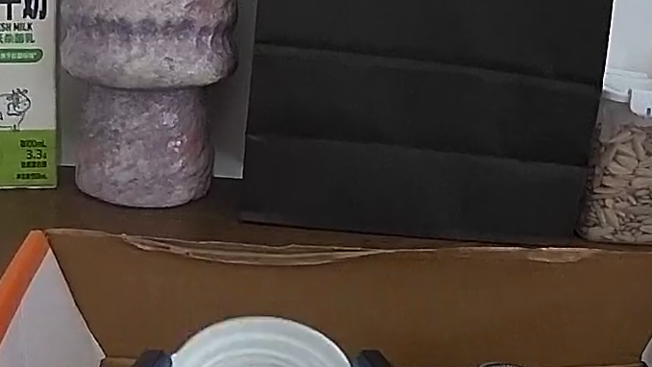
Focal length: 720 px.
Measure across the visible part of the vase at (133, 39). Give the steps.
Real size ≈ 12.5 cm
Edges: (60, 37), (232, 43)
Size in pixels = √((232 - 60)² + (43 - 37)²) = 172 px
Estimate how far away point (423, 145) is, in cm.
50.2
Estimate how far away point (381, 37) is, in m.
0.484
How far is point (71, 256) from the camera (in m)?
0.308
